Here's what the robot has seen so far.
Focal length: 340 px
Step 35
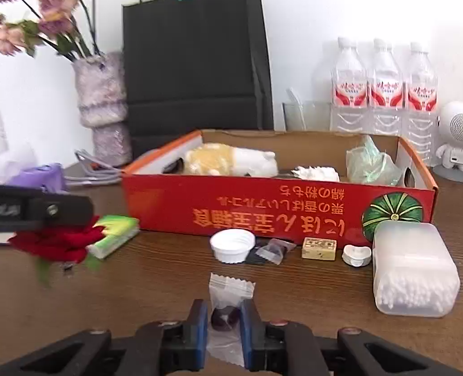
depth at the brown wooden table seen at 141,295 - 10.5in
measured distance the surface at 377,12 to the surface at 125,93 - 19.5in
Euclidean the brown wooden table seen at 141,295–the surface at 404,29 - 22.7in
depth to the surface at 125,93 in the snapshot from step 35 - 24.7in
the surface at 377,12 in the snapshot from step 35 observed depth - 19.4in
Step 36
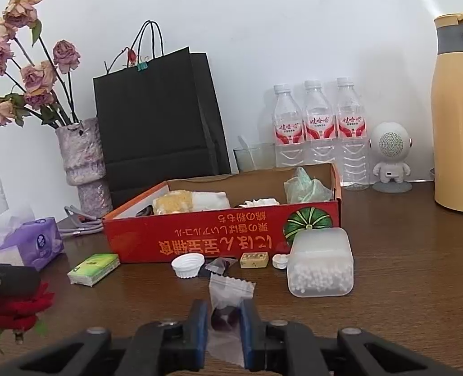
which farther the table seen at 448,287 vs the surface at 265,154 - the surface at 265,154
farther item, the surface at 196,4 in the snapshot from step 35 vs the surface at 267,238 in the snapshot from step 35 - the surface at 196,4 in the snapshot from step 35
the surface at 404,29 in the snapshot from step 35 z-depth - 19.1in
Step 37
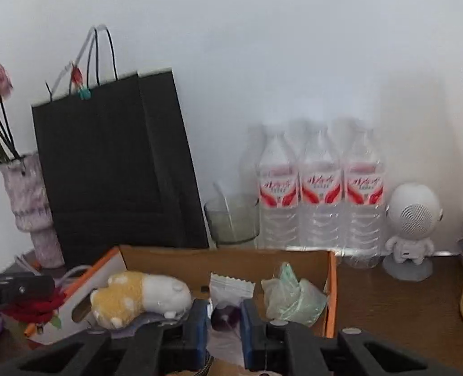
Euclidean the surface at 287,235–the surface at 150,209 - 8.0in
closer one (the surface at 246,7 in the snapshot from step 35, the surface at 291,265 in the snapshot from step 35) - the surface at 291,265 in the snapshot from step 35
